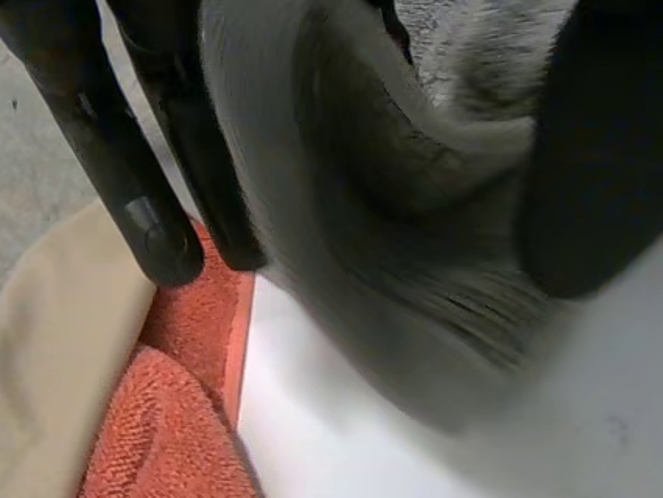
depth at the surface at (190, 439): 7 inches
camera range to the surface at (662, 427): 4 inches
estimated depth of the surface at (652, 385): 4 inches
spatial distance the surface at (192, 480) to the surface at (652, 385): 5 inches
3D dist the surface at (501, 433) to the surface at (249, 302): 5 inches
